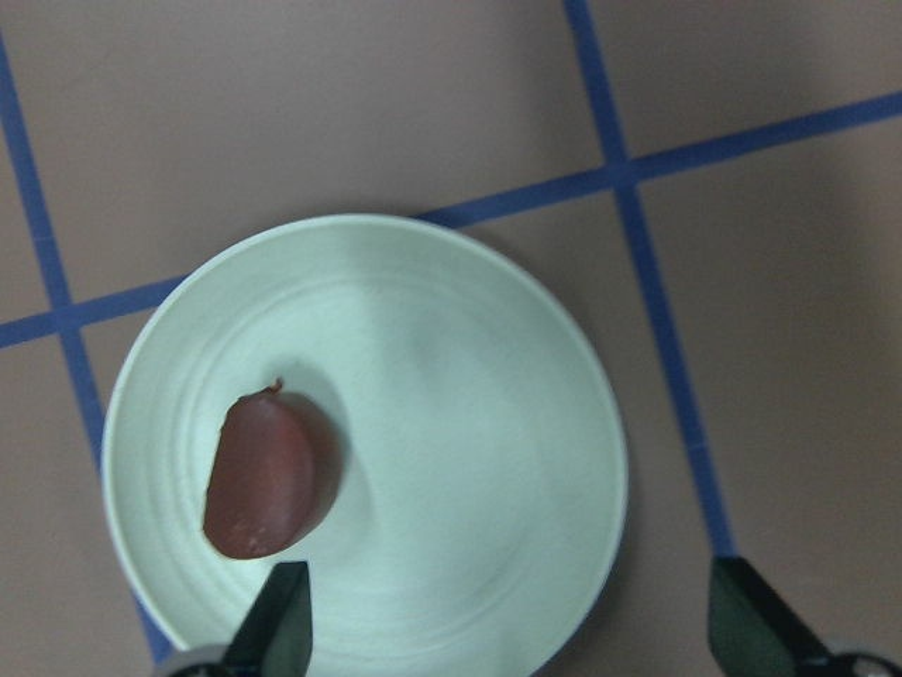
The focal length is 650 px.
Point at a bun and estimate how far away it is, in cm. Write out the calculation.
Location: (261, 476)
Edges: (256, 558), (294, 394)
Apparent span = sqrt((294 - 256)^2 + (558 - 394)^2) = 168 px
True span: about 6.1 cm
Depth = focal length * true span / apparent span = 650 * 6.1 / 168 = 23.6 cm
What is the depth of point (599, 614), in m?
0.27
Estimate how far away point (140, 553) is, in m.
0.26
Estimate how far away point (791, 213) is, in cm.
26.7
